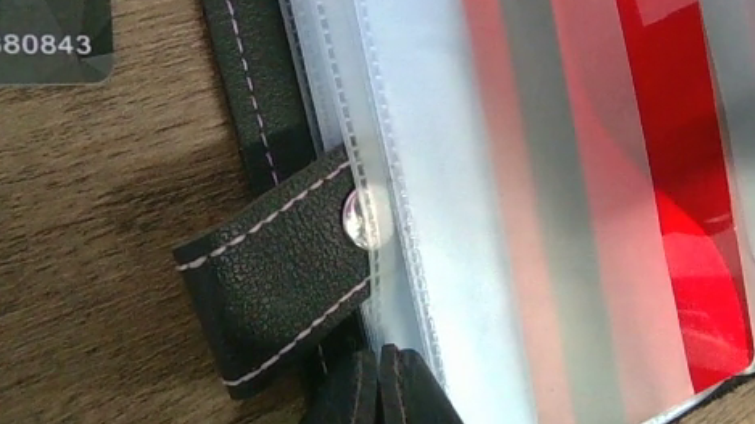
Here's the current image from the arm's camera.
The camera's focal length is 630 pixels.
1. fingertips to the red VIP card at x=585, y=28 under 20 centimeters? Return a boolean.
true
